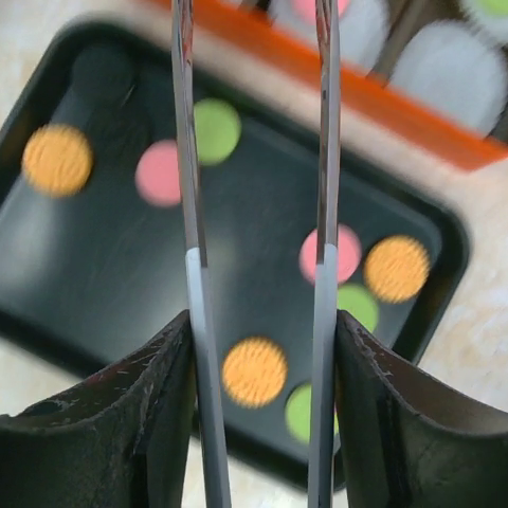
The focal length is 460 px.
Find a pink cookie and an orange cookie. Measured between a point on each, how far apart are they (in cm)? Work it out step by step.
Pink cookie: pixel (159, 161), depth ≈ 34.3 cm
Orange cookie: pixel (56, 150), depth ≈ 33.3 cm
Difference across the image ≈ 7.3 cm
Depth difference = 34.3 - 33.3 = 1.0 cm
Straight-line distance = √(difference across the image² + depth difference²) = √(7.3² + 1.0²) = 7.4 cm
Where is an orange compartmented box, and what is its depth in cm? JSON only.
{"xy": [502, 55], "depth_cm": 35.2}
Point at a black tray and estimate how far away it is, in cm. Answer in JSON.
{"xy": [56, 270], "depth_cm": 34.2}
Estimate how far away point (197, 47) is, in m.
0.353
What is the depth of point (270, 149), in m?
0.355
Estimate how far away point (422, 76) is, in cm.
36.0
